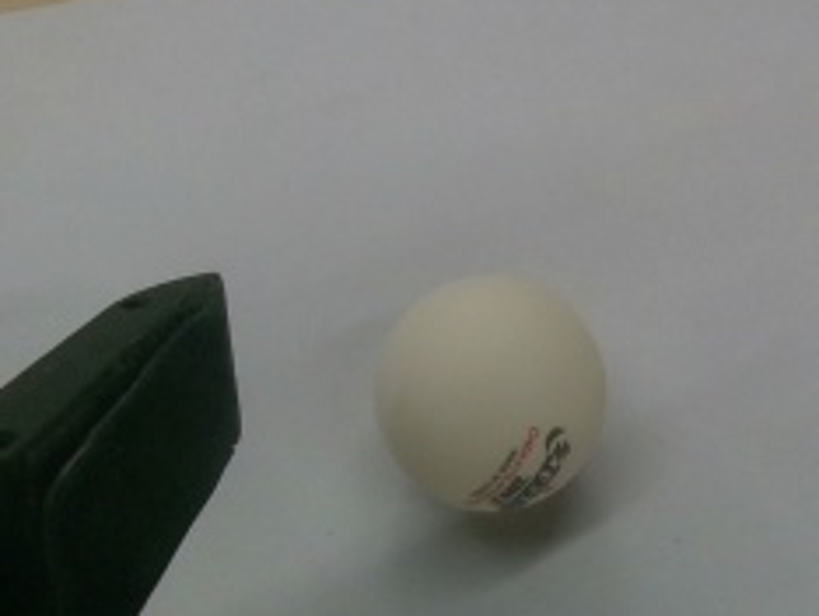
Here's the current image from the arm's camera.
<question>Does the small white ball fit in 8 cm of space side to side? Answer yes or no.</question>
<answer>Yes</answer>
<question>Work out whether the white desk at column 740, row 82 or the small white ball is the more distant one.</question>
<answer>white desk</answer>
